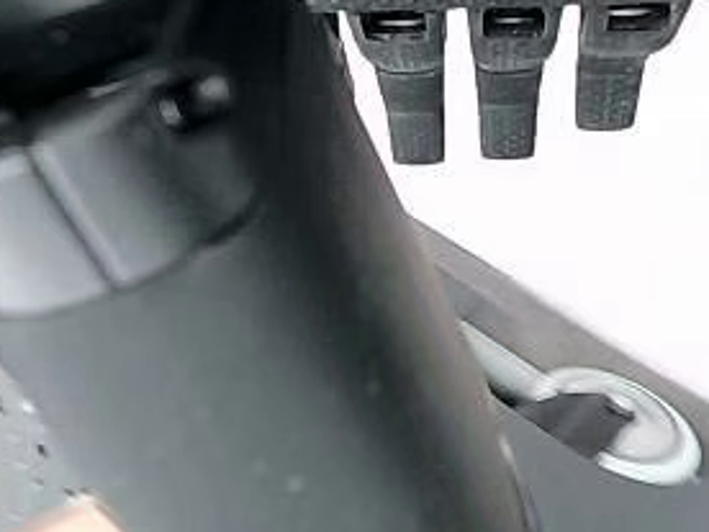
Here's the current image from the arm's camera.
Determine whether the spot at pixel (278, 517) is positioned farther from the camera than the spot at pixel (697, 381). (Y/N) N
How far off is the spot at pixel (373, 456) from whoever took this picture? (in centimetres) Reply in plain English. The camera is 7cm from the spot at pixel (373, 456).
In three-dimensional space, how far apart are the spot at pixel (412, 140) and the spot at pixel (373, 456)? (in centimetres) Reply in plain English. Just about 12cm.
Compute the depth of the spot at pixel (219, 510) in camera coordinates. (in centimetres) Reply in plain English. 7cm, roughly.
